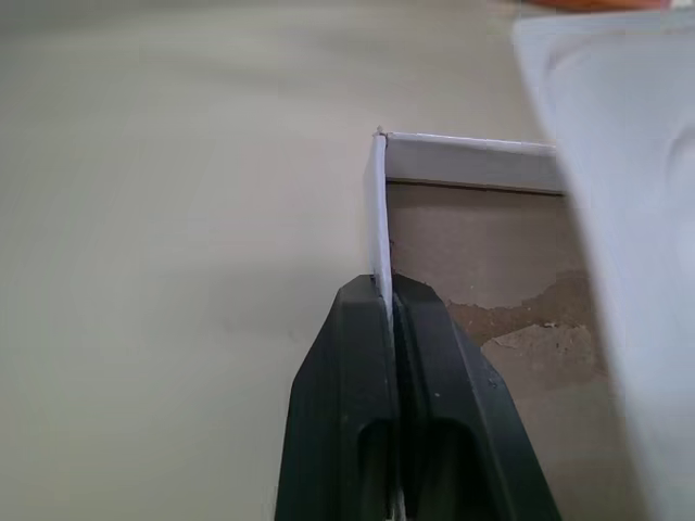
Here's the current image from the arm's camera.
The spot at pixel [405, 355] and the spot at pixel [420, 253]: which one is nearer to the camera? the spot at pixel [405, 355]
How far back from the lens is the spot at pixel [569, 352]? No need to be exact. 4 inches
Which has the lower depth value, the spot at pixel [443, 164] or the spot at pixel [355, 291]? the spot at pixel [355, 291]
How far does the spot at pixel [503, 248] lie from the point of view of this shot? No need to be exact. 4 inches
